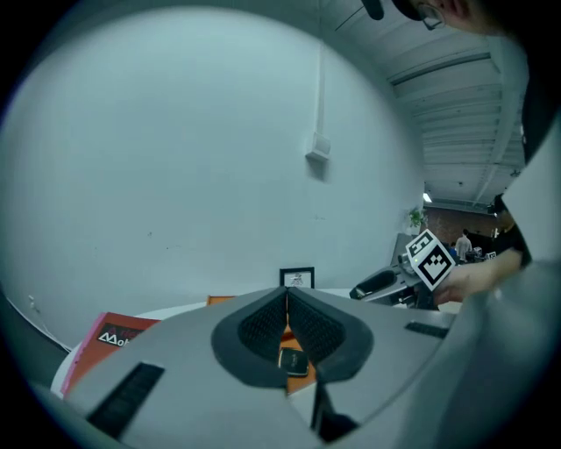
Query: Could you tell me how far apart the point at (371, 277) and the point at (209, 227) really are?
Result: roughly 458 millimetres
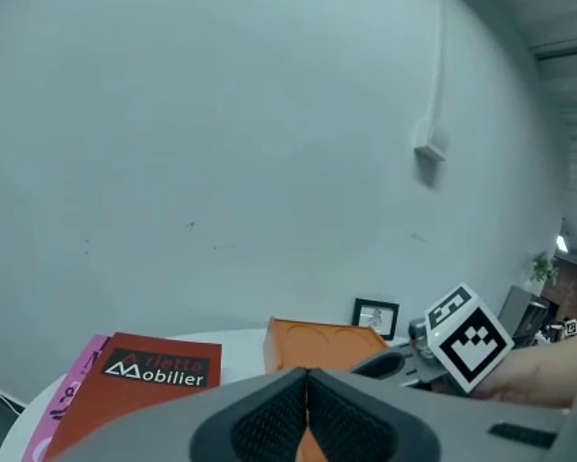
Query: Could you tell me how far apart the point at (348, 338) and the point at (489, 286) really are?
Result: roughly 881 millimetres
